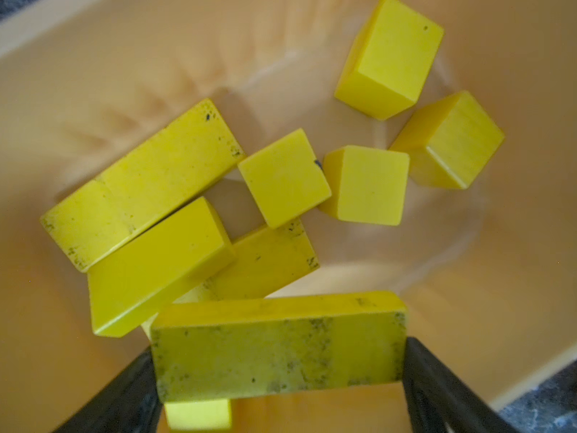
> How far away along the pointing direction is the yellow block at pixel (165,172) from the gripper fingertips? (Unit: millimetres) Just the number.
43
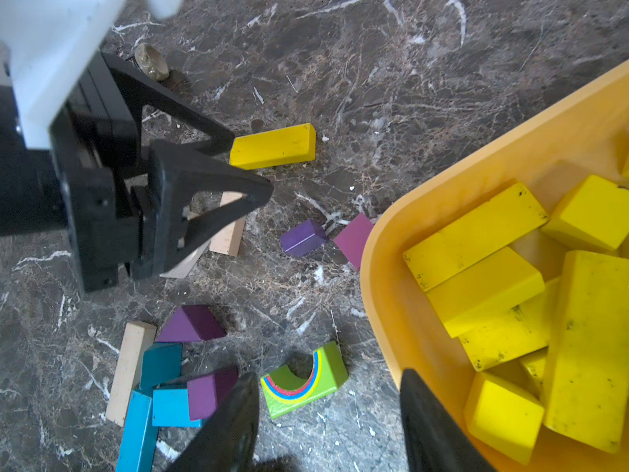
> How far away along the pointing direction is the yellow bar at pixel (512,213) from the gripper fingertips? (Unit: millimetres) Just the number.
100
